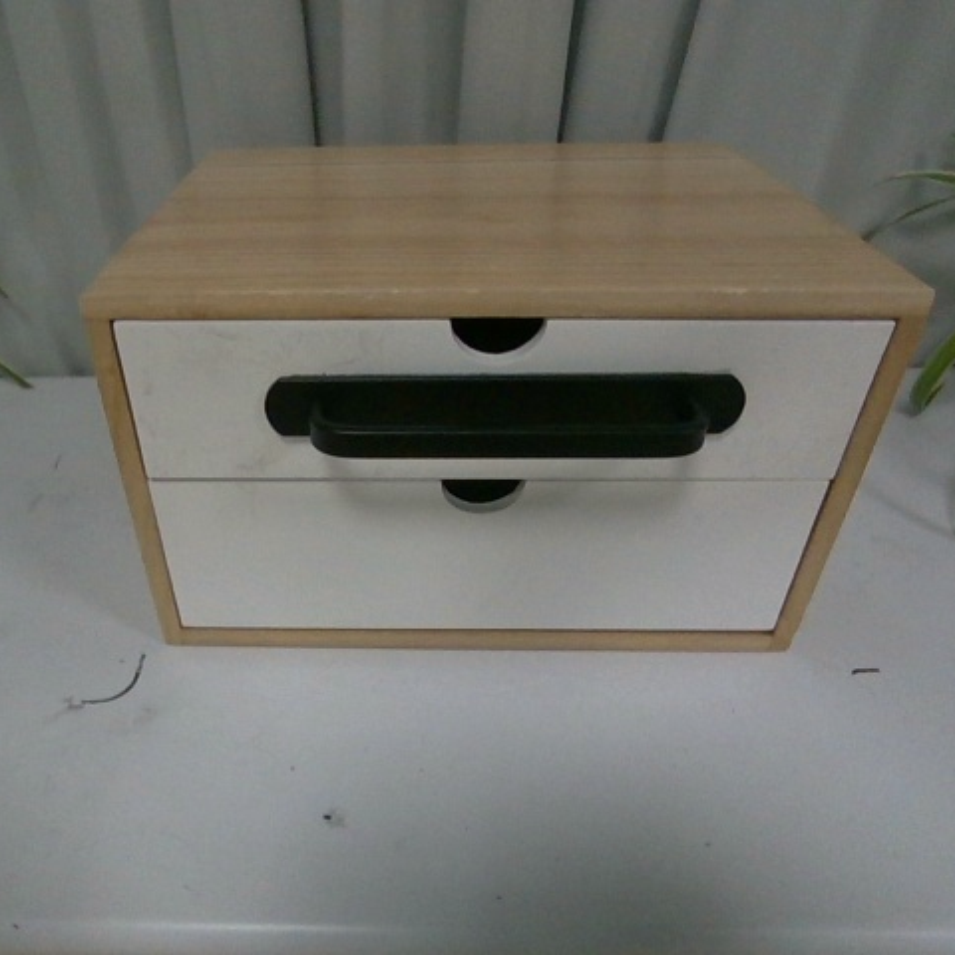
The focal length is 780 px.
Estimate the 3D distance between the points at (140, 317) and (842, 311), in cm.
28.8
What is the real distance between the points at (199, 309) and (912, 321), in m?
0.292
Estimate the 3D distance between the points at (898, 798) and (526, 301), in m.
0.308
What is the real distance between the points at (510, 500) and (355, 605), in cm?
9.3
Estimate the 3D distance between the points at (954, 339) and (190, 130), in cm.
57.0
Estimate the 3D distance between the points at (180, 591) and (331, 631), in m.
0.085
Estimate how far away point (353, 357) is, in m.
0.330
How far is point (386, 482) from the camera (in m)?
0.365
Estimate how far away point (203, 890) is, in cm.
32.9
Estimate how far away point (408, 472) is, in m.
0.359
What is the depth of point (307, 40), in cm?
54.8
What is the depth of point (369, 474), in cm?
36.3
